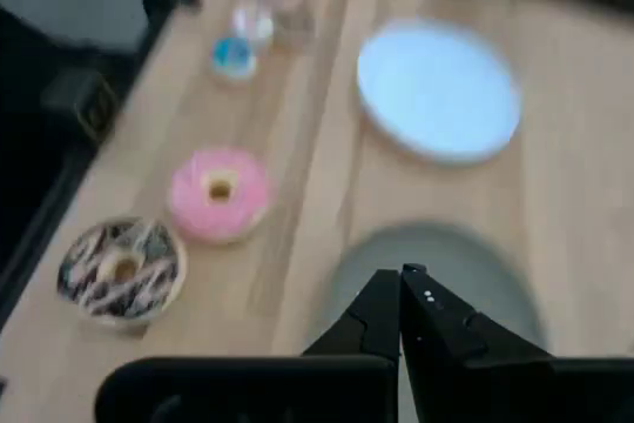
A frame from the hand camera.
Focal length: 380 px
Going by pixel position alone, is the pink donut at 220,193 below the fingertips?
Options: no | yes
no
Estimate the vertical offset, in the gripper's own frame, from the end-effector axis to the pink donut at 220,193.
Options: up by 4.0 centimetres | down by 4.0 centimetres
down by 4.0 centimetres
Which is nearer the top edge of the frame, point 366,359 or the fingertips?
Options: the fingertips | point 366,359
the fingertips
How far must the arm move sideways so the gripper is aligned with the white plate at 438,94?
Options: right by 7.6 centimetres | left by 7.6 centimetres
right by 7.6 centimetres
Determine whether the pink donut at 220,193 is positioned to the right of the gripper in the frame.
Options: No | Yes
No
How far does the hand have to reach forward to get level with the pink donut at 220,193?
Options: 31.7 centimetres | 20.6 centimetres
20.6 centimetres
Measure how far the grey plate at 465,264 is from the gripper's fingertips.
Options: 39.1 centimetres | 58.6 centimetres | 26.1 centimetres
26.1 centimetres
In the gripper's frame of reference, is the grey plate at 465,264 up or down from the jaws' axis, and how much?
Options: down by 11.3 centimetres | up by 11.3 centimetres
down by 11.3 centimetres
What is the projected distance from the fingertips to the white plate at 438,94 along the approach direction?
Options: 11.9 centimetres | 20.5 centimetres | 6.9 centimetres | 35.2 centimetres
35.2 centimetres
